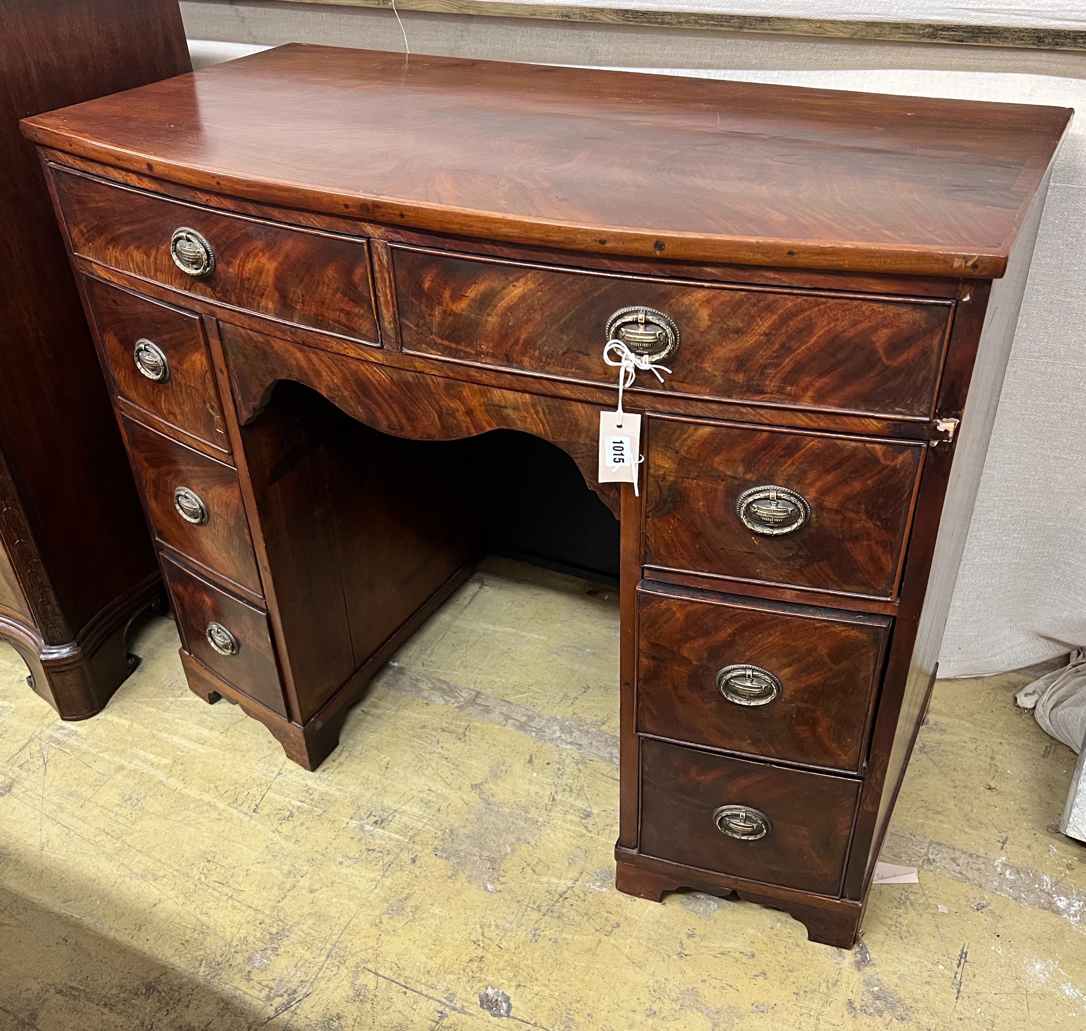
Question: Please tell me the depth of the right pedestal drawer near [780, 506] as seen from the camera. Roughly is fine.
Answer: About 1.3 m

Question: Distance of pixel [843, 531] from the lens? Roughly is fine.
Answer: About 1.3 m

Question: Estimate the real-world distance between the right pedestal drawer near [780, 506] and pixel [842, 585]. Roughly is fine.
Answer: About 0.1 m

